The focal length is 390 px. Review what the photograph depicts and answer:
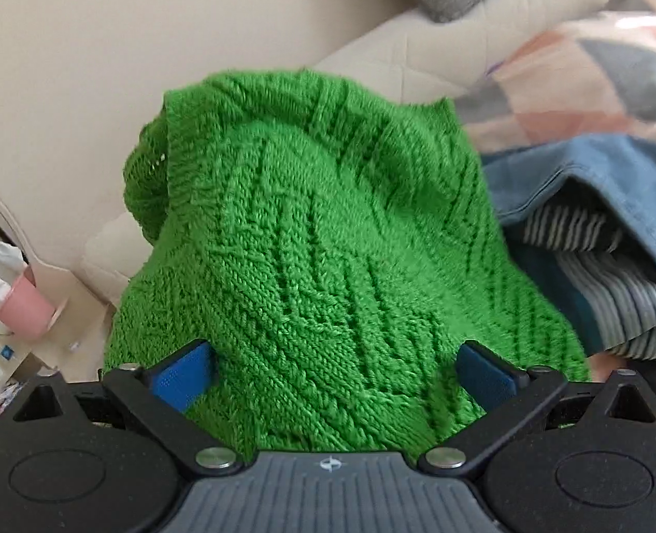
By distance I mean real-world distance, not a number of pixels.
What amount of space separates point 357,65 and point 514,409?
0.74 meters

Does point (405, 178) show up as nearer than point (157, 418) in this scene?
No

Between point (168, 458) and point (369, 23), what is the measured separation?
3.068ft

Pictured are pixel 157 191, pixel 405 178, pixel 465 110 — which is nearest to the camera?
pixel 405 178

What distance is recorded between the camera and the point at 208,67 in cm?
72.1

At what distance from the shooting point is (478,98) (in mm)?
443

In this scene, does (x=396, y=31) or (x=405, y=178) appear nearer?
(x=405, y=178)

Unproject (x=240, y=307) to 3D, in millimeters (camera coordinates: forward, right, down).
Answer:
(143, -33, 16)

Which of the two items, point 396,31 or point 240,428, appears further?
point 396,31

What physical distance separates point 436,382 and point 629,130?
1.108 feet

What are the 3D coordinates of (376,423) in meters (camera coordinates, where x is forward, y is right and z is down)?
(0.127, 0.017, 0.056)

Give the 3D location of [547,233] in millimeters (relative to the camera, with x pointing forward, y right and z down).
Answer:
(271, 175, -26)

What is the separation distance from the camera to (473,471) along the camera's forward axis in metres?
0.06

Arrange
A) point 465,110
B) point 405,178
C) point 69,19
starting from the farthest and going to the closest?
point 69,19 → point 465,110 → point 405,178

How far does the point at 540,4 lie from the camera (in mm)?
638

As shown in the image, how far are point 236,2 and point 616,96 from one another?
74.1 centimetres

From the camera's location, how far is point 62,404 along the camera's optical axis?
0.211ft

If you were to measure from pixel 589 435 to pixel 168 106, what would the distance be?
23.0 centimetres

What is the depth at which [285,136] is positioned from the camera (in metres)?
0.18

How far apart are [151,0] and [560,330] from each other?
0.90 m

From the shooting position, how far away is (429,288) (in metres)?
0.18

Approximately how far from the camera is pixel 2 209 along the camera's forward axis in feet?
2.25

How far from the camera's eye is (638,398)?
0.06 meters
